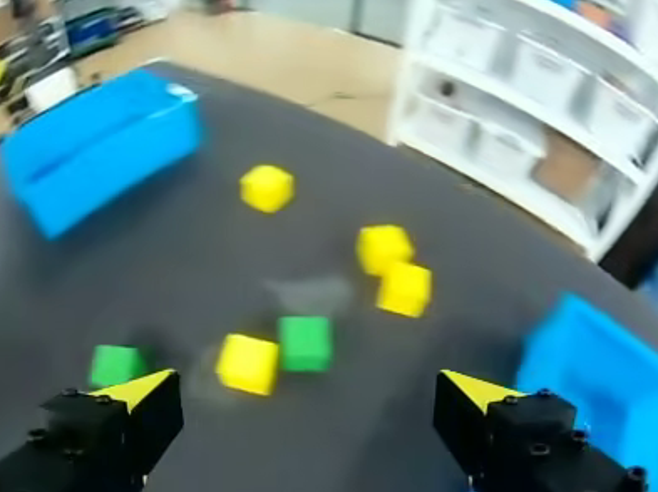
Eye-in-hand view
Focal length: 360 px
Query: Checking: how far is the green cube at column 303, row 335 from my camera right now in millimetres? Just the number.
Result: 237
Query: Which is at less depth: the blue plastic bin at column 133, row 114 or the small yellow cube at column 404, row 293?
Result: small yellow cube
Query: Tell me how wide the green cube at column 303, row 335 is. (in millimetres) Just the number.
Result: 34
Query: the small yellow cube at column 404, row 293 how wide
(in millimetres) Just the number.
Result: 39
Query: Length of the straight line joining the blue plastic bin at column 133, row 114 and the green cube at column 303, row 335 in millimetres? Just the number.
Result: 429
